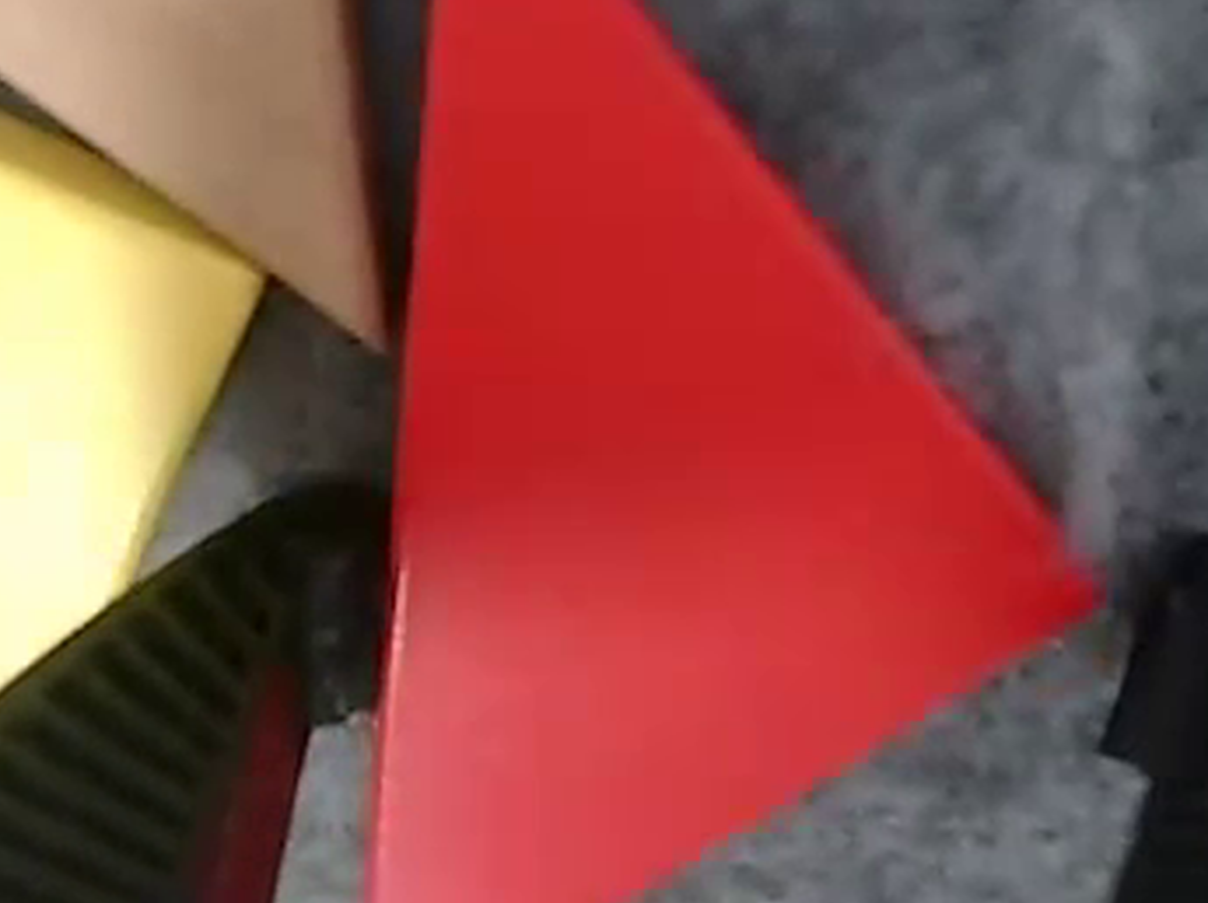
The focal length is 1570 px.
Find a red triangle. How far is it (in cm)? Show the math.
Pixel: (632, 414)
Endpoints: (399, 422), (1010, 462)
Apparent span = sqrt((1010 - 399)**2 + (462 - 422)**2) = 612 px
Real span ~ 4.3 cm
Distance from the camera = focal length * real span / apparent span = 1570 * 4.3 / 612 = 11.0 cm
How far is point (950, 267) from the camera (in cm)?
11.0
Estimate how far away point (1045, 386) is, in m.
0.113
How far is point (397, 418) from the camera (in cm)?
11.6
